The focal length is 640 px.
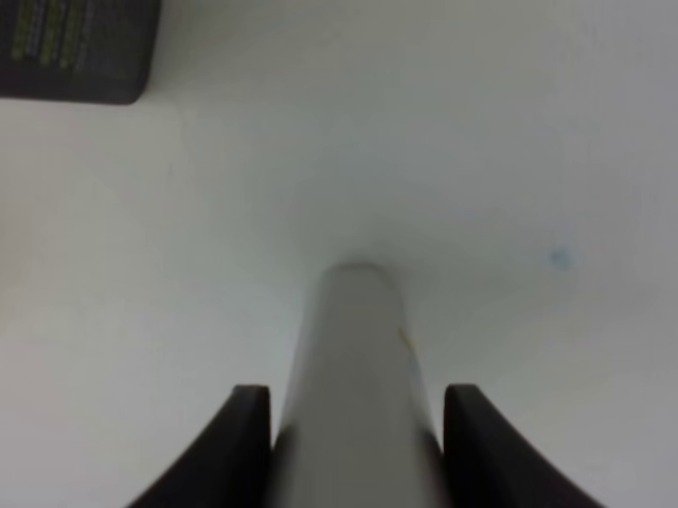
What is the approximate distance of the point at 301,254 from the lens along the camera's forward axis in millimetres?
215

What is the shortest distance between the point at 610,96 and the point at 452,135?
0.168 feet

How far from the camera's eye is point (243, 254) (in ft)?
0.703

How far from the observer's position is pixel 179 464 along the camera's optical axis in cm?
8.9

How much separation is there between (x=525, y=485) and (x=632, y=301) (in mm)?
157

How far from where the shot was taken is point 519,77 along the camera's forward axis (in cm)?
20.4

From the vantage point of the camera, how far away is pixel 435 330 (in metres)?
0.221

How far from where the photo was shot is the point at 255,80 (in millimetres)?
203

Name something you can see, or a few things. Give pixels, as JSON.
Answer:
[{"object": "bottle", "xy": [355, 382]}]

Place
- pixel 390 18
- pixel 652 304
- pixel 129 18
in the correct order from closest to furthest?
1. pixel 129 18
2. pixel 390 18
3. pixel 652 304

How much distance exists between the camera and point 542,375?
225 mm

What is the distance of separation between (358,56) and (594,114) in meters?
0.078

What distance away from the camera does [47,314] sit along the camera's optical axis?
21.8 cm

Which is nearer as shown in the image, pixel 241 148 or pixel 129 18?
pixel 129 18

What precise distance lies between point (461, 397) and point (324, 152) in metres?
0.117

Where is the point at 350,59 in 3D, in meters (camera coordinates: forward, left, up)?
(0.202, -0.003, 0.062)

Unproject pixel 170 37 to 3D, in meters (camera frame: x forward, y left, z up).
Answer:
(0.200, 0.052, 0.068)

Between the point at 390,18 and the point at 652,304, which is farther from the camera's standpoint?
the point at 652,304
